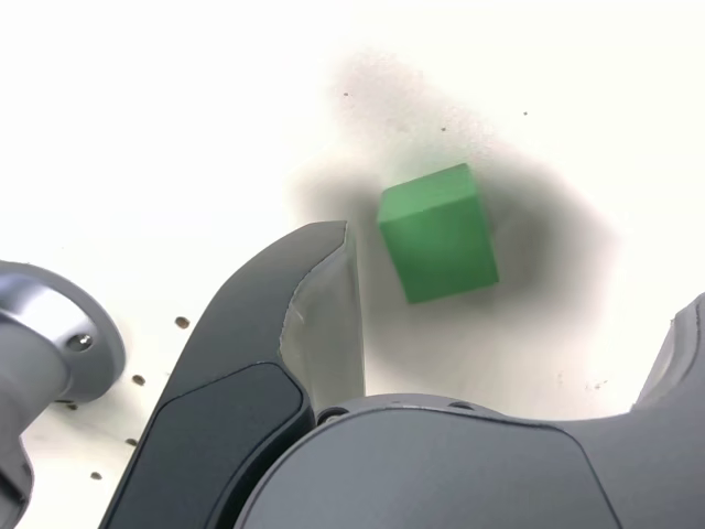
- Not the pixel distance, the real one: how far is the point at (697, 149) from the point at (102, 284) in cm? Round it. Tell me briefly.
- I get 30 centimeters.
- what is the distance from camera to the point at (599, 320) minus the distance to the point at (75, 58)
(in cm) Round it. Tell me briefly.
- It's 3 centimeters deeper.
- Find the depth of the point at (102, 284). (in cm) Round it. Tell me briefly.
- It's 25 centimeters away.
- What's the spatial distance between the point at (480, 388) and the point at (488, 103) in cm? Round it. Tell me briefly.
- They're about 16 centimeters apart.
- What's the depth of the point at (697, 149) in this frame in cm? Round it. Tell me briefly.
- The point at (697, 149) sits about 17 centimeters away.
- Which is the more distant of the point at (488, 103) and the point at (480, 388)? Tell me briefly.
- The point at (480, 388) lies farther out.
